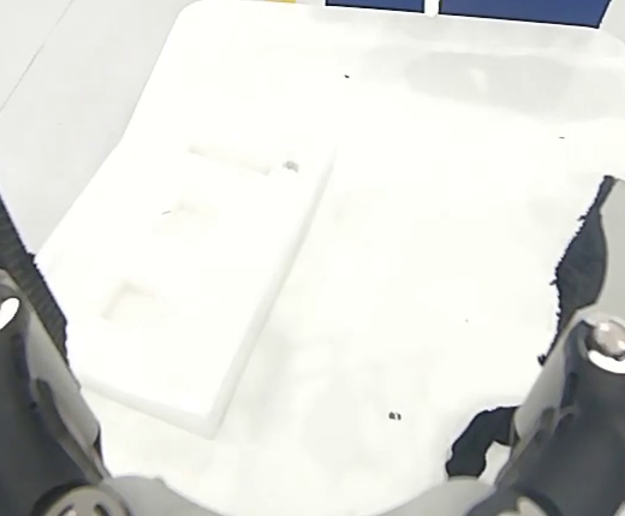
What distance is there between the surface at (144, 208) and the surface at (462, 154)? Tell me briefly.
I'd say 13.1 inches.
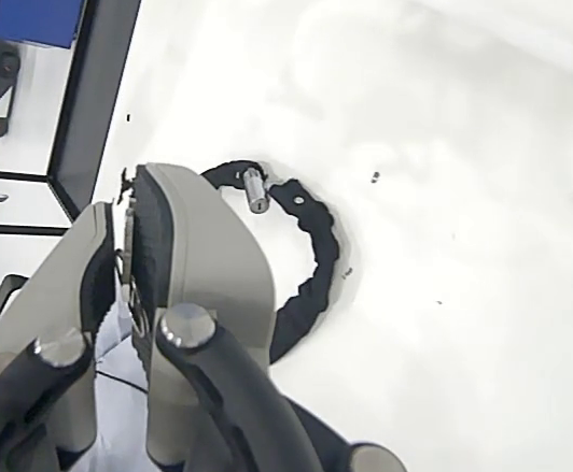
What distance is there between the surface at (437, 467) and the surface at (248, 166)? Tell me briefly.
I'd say 11.7 inches.
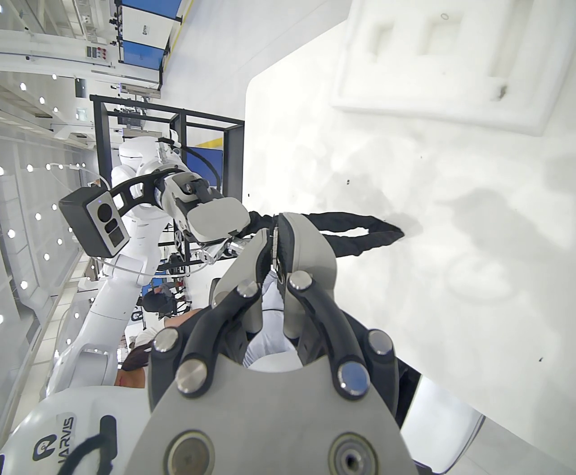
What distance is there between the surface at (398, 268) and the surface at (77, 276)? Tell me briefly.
I'd say 283.3 inches.
